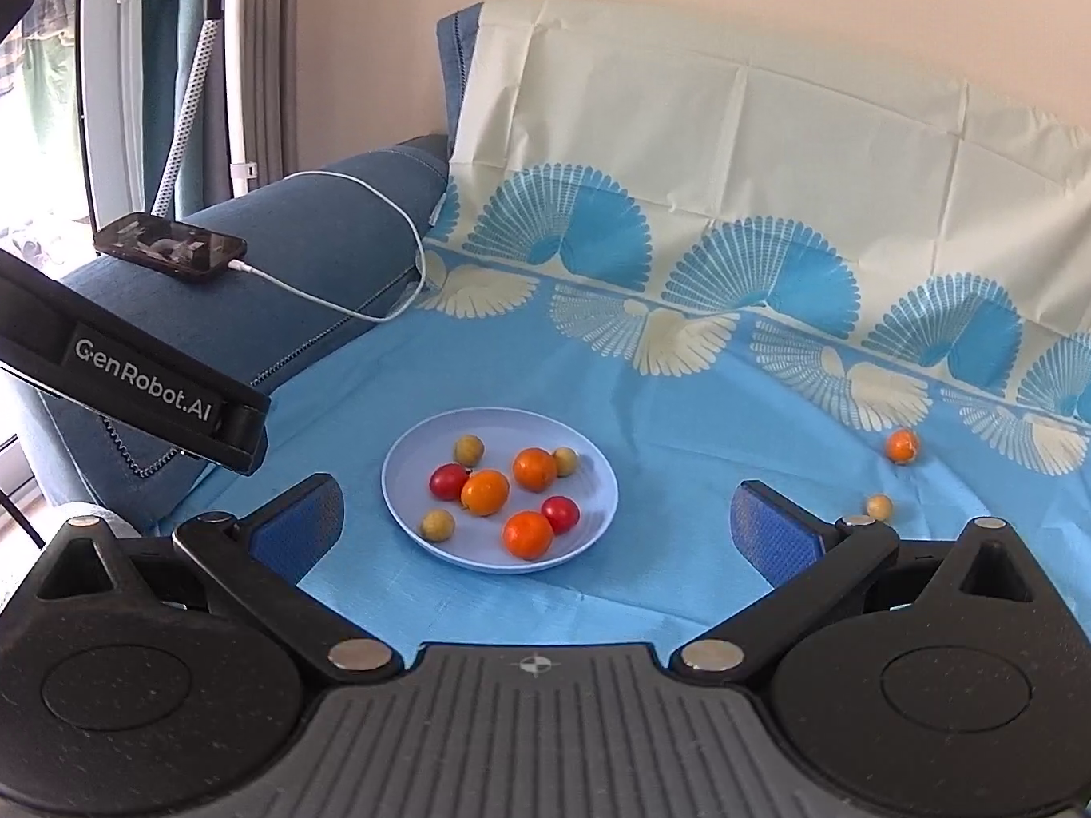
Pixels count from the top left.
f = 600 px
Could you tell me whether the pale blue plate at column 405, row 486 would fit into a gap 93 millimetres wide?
No
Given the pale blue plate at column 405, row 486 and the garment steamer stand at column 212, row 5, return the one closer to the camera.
The pale blue plate
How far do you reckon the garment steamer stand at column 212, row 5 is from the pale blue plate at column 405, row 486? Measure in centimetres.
Approximately 77.5 centimetres
